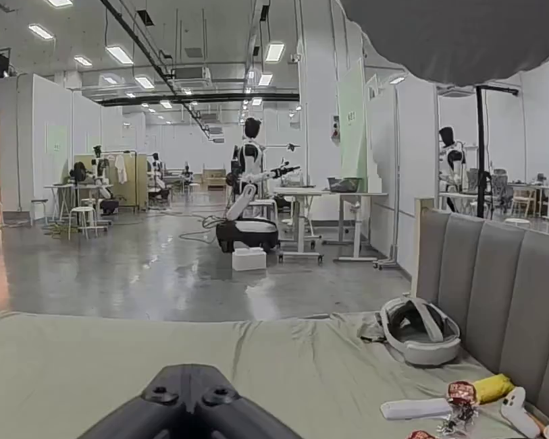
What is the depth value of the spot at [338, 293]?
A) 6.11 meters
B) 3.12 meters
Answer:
B
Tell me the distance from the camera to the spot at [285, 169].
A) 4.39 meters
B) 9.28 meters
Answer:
A
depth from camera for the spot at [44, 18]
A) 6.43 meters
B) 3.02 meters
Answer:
A
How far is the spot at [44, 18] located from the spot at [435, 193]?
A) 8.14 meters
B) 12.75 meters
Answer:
A
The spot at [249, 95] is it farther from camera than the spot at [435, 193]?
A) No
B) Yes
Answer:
B
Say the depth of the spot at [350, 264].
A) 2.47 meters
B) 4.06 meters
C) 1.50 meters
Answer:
B
